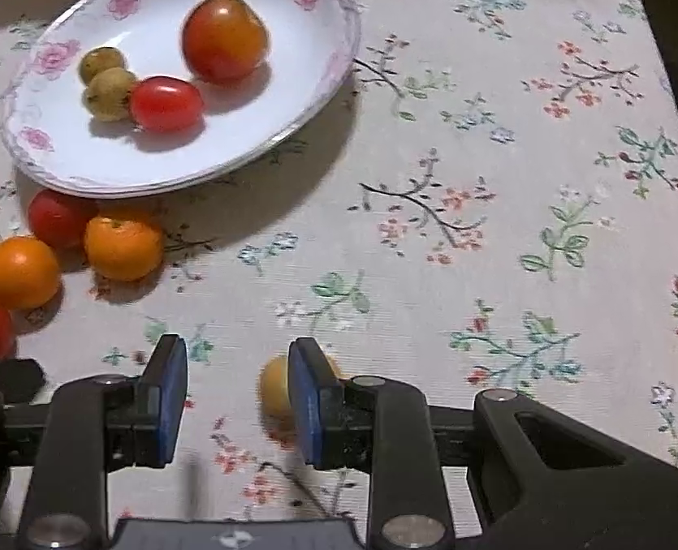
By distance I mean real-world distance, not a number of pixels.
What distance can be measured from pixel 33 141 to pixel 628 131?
276mm

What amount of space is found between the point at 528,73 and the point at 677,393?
161mm

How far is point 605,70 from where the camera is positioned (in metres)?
0.263

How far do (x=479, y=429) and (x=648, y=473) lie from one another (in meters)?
0.029

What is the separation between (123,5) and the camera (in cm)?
31.1

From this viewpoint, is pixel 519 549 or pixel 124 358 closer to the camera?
pixel 519 549

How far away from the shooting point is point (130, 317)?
0.759 feet

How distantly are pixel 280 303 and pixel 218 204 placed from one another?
57mm

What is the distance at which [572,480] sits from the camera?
70 mm

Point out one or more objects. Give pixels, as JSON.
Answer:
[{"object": "small tan longan", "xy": [277, 382]}]

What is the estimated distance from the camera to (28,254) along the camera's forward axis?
0.222 meters

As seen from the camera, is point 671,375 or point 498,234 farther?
point 498,234

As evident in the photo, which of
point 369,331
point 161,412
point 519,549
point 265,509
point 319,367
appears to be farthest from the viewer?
point 369,331

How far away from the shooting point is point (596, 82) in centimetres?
25.9

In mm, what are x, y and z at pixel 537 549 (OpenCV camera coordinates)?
(22, 29, 58)

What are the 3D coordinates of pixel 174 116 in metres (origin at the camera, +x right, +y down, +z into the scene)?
(-0.073, -0.071, 0.259)

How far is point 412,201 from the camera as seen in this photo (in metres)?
0.243

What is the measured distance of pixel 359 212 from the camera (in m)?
0.244
